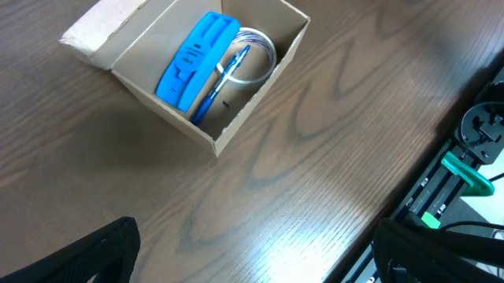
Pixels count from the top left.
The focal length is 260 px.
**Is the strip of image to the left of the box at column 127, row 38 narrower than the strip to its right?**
Yes.

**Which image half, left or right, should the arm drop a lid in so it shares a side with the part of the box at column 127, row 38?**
Left.

